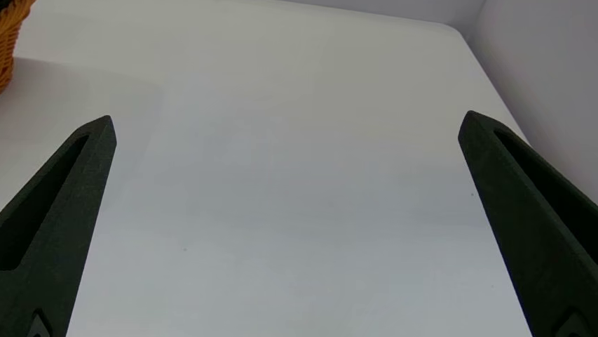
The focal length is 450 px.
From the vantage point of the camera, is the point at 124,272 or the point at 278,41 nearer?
the point at 124,272

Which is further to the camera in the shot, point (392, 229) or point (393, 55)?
point (393, 55)

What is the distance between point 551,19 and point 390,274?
0.40 meters

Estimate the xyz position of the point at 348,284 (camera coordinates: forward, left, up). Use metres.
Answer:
(0.338, -0.034, -0.084)

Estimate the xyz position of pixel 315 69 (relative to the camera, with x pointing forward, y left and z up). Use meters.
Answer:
(0.581, -0.020, 0.127)

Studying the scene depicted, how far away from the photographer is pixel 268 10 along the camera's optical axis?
707 millimetres

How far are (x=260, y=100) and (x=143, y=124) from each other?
0.13 m

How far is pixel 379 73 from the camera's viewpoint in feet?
1.97

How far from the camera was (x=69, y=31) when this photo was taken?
1.835ft

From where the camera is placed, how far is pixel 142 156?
1.320 feet

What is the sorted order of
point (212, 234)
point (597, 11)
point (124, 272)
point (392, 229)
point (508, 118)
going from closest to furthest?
point (124, 272), point (212, 234), point (392, 229), point (597, 11), point (508, 118)

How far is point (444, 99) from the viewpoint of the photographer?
0.57 meters

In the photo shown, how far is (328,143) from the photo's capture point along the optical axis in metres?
0.47

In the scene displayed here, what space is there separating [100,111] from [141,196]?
0.13 metres

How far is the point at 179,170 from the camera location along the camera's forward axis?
0.40m

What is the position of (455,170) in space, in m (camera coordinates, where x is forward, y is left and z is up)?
(0.465, -0.151, -0.002)

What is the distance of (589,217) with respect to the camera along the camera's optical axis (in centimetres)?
9.8

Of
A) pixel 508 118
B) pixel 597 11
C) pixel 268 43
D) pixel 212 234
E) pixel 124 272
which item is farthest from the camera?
pixel 268 43

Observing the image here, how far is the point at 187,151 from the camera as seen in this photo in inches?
16.46

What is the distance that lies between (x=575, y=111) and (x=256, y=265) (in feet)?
1.27

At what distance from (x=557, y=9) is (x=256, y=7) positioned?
1.330 ft

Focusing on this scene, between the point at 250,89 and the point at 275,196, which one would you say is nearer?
the point at 275,196

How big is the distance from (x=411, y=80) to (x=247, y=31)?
0.24 metres
